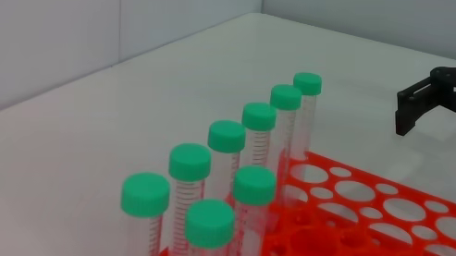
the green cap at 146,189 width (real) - 0.020 m.
